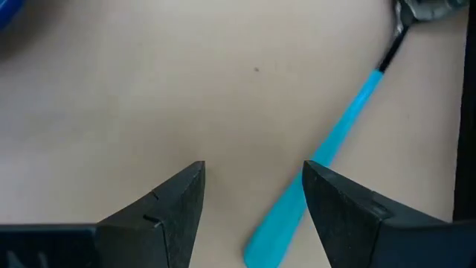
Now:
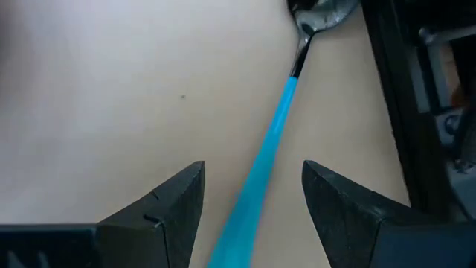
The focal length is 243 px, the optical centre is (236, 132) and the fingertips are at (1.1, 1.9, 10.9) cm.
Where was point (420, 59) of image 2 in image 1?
out of view
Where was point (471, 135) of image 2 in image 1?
out of view
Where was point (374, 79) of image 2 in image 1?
[458, 84]
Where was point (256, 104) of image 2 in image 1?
[333, 93]
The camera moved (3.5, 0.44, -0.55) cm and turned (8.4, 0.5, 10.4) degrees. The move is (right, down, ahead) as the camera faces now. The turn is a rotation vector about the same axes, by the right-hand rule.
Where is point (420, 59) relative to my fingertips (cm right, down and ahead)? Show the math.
In image 1: out of view, so can't triangulate
Depth ≈ 12.6 cm
Right of the camera ≈ 9.7 cm
Down from the camera ≈ -3.8 cm
Offset = (right, down, depth) - fingertips = (9.7, -3.8, 12.6) - (1.1, 1.9, 10.9) = (8.6, -5.7, 1.7) cm
Is that point where the fingertips would close? no
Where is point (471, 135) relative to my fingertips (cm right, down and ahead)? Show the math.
In image 1: out of view, so can't triangulate
Depth ≈ 11.4 cm
Right of the camera ≈ 11.2 cm
Down from the camera ≈ 0.1 cm
Offset = (right, down, depth) - fingertips = (11.2, 0.1, 11.4) - (1.1, 1.9, 10.9) = (10.1, -1.8, 0.5) cm
Is that point where the fingertips would close? no
